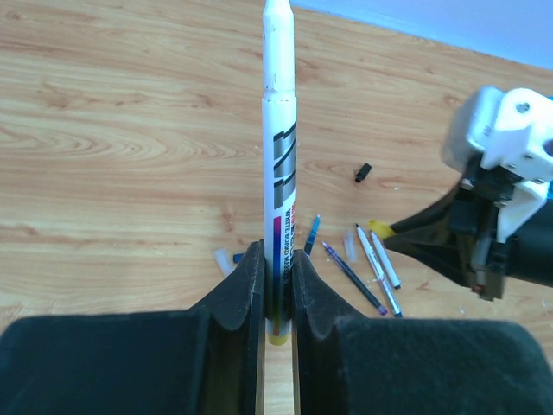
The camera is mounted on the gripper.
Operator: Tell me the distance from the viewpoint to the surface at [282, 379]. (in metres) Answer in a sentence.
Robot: The surface at [282, 379] lies at roughly 0.372 m from the camera.
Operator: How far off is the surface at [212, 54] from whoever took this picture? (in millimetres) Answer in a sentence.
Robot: Relative to the camera, the surface at [212, 54] sits at a depth of 513 mm.
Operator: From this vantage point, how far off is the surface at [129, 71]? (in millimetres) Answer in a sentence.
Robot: The surface at [129, 71] appears at a camera distance of 462 mm.
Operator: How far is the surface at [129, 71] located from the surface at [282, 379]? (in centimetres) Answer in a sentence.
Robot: The direct distance between the surface at [129, 71] and the surface at [282, 379] works out to 44.4 cm.
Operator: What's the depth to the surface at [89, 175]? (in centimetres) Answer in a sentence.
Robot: From where the picture was taken, the surface at [89, 175] is about 39.5 cm away.
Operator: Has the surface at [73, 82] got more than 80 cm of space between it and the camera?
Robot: no
